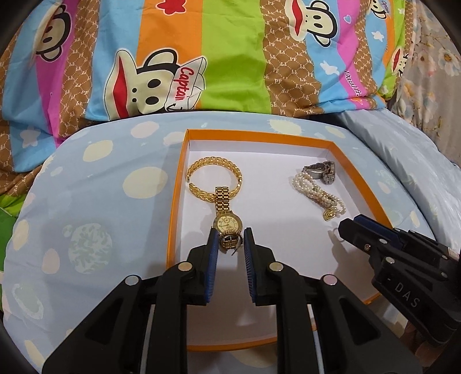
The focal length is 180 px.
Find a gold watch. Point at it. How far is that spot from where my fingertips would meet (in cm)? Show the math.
Where the fingertips would meet: at (230, 233), depth ≈ 13.1 cm
Gold watch: at (226, 214), depth ≈ 14.3 cm
Ahead = object depth - fingertip depth = 14.3 - 13.1 = 1.2 cm
Right of the fingertips ≈ -0.3 cm
Down from the fingertips ≈ -1.2 cm
Total distance = √(ahead² + right² + down²) = √(1.2² + (-0.3)² + (-1.2)²) = 1.7 cm
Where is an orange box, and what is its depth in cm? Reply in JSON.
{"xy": [176, 202], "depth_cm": 13.0}
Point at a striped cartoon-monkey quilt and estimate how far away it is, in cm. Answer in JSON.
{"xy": [230, 57], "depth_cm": 29.8}
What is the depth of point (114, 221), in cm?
13.5
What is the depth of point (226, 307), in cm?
10.3
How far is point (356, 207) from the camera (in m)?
0.179
